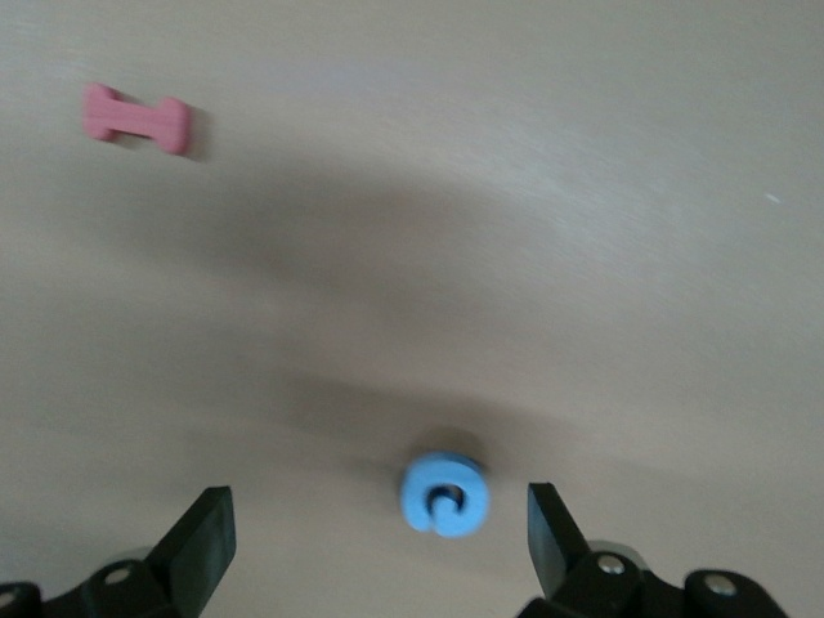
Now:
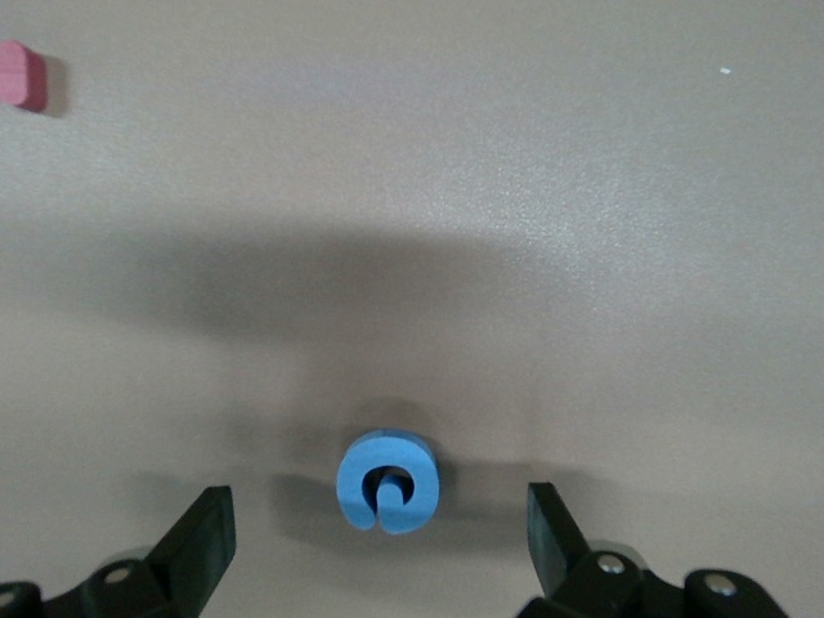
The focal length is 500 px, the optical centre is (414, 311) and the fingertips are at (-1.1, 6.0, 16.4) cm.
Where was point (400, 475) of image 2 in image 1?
[454, 491]
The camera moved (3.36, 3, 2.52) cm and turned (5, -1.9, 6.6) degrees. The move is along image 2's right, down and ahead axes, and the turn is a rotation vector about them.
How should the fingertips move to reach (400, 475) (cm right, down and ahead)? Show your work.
In image 1: (454, 491)
Lens distortion: small
With the camera's turn undone = (454, 491) rotated by (-5, 1.9, -6.6) degrees = (496, 536)
Parallax in x = 496 - 400 = 96 px
Pixels from centre = 496 - 414 = 82 px
Depth = (focal length * move right - pixels from centre * move ahead) / parallax = (500 * 3.36 - 82 * 2.52) / 96 = (1680 - 206.64) / 96 = 1473.36 / 96 = 15.3 cm
Right of the camera = (x - centre x) * depth / focal length = (400 - 414) * 15.3 / 500 = -0.4 cm
Down from the camera = (y - centre y) * depth / focal length = (475 - 311) * 15.3 / 500 = 5.0 cm
Offset = (right, down, depth) - fingertips = (-0.4, 5.0, 15.3) - (-1.1, 6.0, 16.4) = (0.7, -1.0, -1.1) cm
Between the fingers? maybe
